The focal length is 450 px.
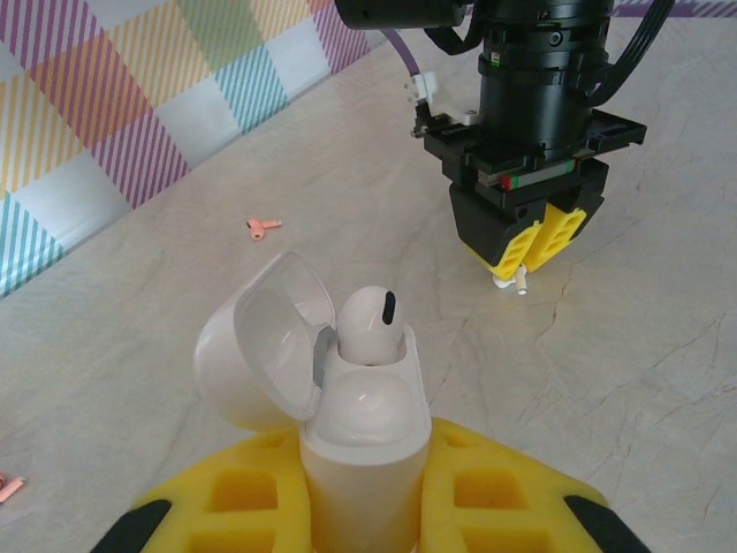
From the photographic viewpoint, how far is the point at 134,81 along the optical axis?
0.505 meters

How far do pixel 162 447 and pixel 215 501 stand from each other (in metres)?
0.264

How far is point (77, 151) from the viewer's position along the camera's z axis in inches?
19.27

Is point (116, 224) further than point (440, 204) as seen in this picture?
Yes

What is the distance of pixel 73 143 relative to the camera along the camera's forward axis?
484 mm

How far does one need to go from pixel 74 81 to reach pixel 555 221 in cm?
49.2

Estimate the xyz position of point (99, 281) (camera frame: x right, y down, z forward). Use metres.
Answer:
(-0.262, 0.004, 0.448)

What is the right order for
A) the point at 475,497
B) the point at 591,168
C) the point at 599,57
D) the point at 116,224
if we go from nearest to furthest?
the point at 475,497 → the point at 599,57 → the point at 591,168 → the point at 116,224

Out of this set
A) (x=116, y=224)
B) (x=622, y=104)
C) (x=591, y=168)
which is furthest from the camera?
(x=116, y=224)

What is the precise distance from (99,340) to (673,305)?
42.8 cm

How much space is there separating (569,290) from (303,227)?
234 mm

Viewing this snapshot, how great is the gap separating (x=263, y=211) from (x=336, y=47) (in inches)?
14.13

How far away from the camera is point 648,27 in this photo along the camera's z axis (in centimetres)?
20.0

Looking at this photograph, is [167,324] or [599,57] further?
[167,324]

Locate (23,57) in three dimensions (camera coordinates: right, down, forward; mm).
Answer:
(-328, -214, 434)

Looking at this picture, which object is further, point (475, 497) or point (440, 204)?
point (440, 204)

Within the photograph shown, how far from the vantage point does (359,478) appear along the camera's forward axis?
63 millimetres

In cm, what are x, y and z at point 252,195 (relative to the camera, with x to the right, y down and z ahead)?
(-11.7, -8.9, 48.4)

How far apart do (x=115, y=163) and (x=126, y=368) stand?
28.1 cm

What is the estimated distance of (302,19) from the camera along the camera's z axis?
0.621m

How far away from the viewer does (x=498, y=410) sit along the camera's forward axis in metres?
0.250

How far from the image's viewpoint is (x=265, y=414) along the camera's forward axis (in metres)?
0.064

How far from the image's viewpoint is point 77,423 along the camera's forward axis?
32.6 cm
